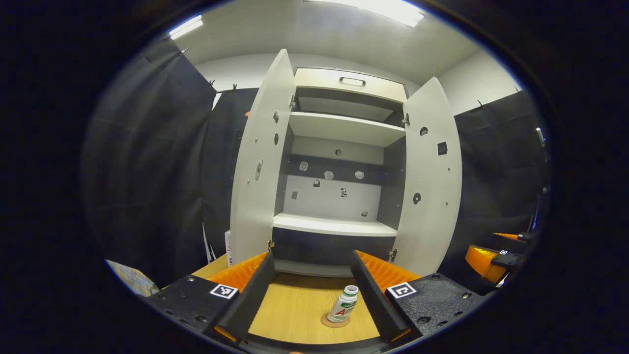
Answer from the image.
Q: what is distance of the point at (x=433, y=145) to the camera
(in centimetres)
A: The depth is 36 centimetres.
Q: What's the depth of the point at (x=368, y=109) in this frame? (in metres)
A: Estimated at 0.69 metres.
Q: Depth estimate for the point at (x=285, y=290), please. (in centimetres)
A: It's roughly 49 centimetres from the lens.
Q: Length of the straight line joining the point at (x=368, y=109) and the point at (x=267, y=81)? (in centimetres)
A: Looks like 56 centimetres.
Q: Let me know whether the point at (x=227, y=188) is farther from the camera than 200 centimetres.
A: No
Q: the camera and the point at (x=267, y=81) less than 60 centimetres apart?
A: Yes
